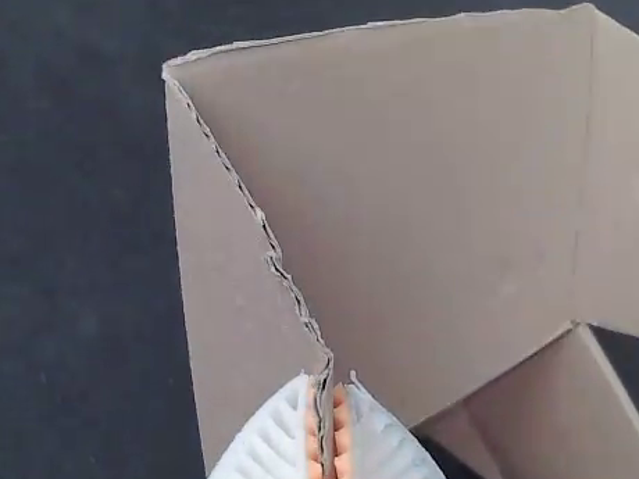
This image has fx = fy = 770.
- which farther point [429, 374] or point [40, 208]: point [40, 208]
- camera depth of point [616, 403]: 268 mm
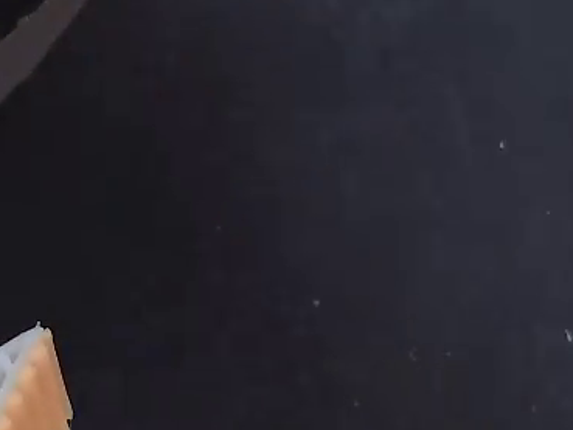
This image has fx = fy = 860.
- camera depth of point [260, 83]: 289 mm
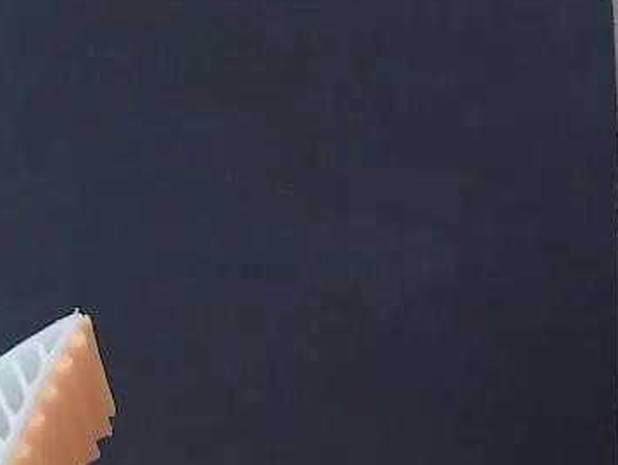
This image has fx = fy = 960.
- camera depth of point [249, 344]: 293 mm
